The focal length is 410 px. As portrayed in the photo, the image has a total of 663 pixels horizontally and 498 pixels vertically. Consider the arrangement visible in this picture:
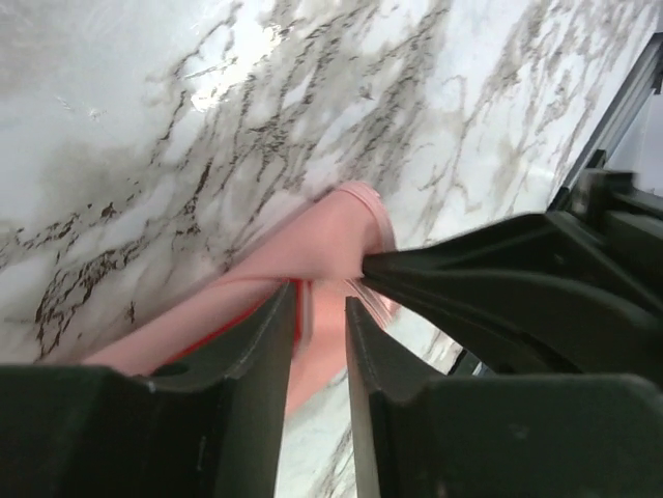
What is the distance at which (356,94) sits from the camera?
0.593ft

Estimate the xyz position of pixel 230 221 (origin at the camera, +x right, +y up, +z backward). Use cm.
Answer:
(-4.0, 1.2, -15.5)

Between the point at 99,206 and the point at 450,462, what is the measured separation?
0.124 m

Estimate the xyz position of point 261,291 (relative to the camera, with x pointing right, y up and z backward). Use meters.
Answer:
(-0.027, -0.014, -0.152)

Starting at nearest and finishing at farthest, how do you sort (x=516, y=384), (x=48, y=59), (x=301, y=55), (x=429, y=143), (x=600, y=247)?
(x=516, y=384) < (x=48, y=59) < (x=600, y=247) < (x=301, y=55) < (x=429, y=143)

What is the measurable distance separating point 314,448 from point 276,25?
0.228 m

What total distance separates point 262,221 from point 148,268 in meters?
0.048

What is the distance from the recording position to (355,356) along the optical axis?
0.091 m

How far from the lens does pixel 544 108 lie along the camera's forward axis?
1.107 ft

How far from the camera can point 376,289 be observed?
6.91 inches

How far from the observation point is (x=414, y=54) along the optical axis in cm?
20.0

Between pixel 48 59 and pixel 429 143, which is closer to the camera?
pixel 48 59

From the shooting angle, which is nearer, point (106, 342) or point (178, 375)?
point (178, 375)

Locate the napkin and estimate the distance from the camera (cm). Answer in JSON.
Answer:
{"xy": [326, 242], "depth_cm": 16.5}

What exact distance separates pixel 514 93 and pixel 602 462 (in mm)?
312

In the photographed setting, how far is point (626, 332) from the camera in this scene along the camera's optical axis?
87mm

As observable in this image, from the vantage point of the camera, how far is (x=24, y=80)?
9.9 centimetres

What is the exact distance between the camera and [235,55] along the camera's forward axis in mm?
136
